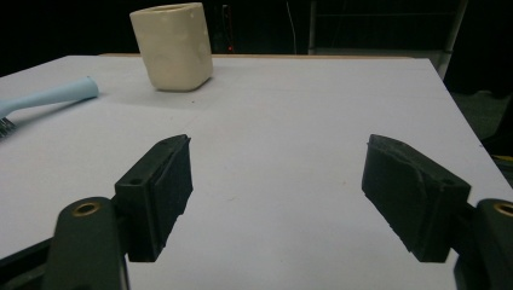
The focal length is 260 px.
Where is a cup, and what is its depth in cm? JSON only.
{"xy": [169, 25], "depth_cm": 32.8}
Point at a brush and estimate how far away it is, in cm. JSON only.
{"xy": [80, 90], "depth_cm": 37.3}
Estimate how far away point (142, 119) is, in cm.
32.1
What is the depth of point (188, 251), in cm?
16.1
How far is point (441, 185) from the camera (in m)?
0.07
